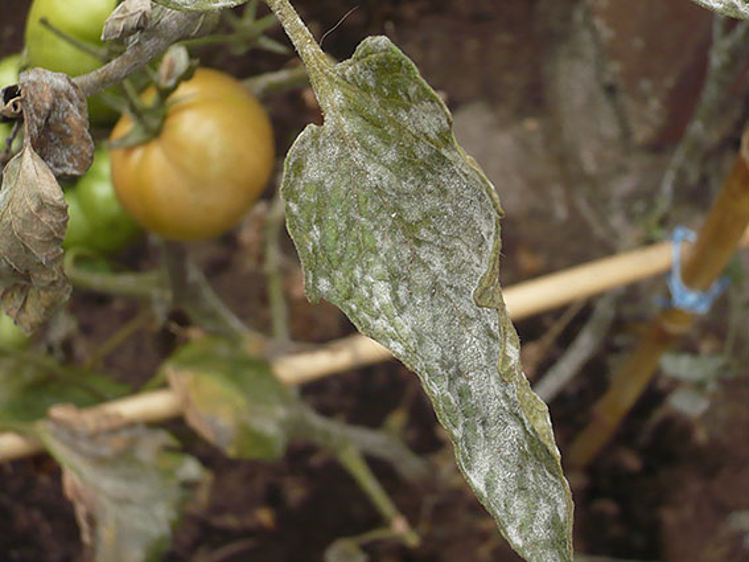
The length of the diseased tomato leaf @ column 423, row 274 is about 15.9 centimeters.
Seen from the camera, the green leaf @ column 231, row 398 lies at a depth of 46.2 centimeters.
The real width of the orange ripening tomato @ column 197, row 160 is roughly 5.5 centimeters.
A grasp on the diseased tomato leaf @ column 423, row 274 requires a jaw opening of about 5.0 centimeters.
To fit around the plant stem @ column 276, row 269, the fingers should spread 0.8 centimeters.
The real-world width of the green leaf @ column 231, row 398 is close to 3.8 centimeters.
